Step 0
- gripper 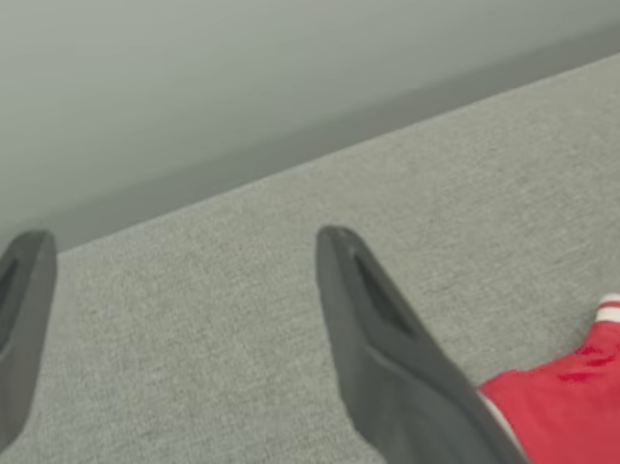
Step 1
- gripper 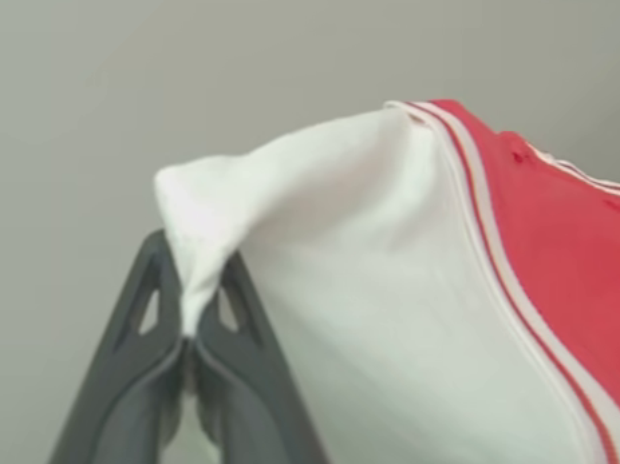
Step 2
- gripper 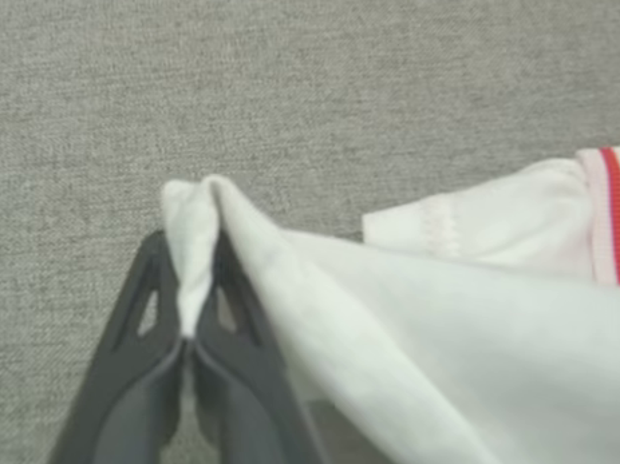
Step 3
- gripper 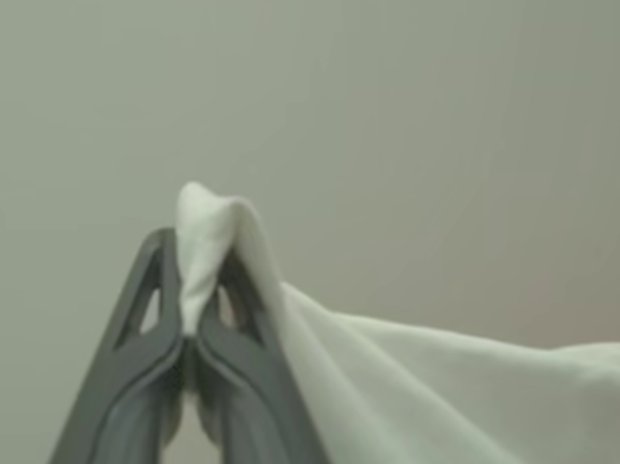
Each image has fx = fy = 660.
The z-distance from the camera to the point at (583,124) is 15.5 inches.
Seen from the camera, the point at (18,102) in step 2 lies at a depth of 5.9 inches.
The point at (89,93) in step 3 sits 13.5 inches from the camera.
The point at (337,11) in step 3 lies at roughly 13.7 inches from the camera.
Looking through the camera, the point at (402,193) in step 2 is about 6.0 inches away.
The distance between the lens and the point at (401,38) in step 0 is 20.8 inches.
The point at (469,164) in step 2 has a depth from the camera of 6.3 inches.
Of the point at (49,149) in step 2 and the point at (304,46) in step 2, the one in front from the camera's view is the point at (49,149) in step 2.
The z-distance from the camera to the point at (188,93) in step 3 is 13.1 inches.
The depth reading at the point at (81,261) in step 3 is 14.1 inches.
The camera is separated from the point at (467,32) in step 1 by 19.5 inches.
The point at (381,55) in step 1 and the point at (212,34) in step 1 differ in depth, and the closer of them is the point at (212,34) in step 1.
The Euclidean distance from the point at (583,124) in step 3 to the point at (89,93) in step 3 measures 10.7 inches.
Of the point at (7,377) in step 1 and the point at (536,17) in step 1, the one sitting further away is the point at (536,17) in step 1.
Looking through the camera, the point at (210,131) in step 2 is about 6.0 inches away.
